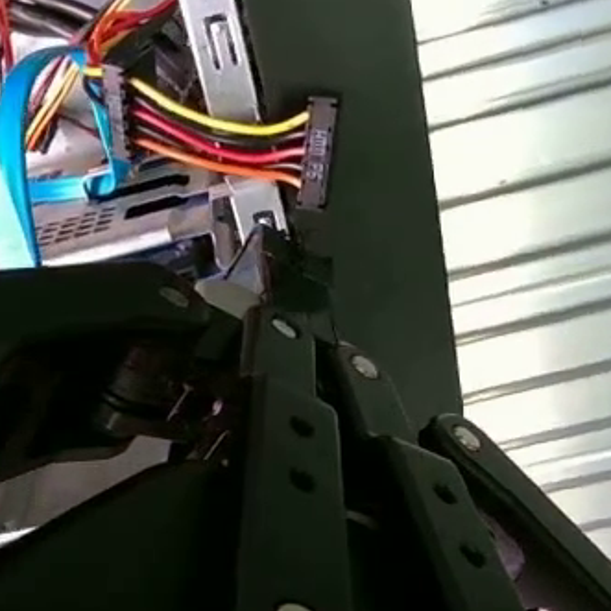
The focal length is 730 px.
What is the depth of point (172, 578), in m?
0.074
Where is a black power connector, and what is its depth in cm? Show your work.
Pixel: (316, 148)
Edges: (311, 210), (324, 96)
Size in the image = sqrt((324 - 311)**2 + (210 - 96)**2) = 115 px
True size ~ 2.4 cm
Depth = focal length * true size / size in the image = 730 * 2.4 / 115 = 15.2 cm
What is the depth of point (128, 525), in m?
0.078
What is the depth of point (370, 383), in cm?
12.8
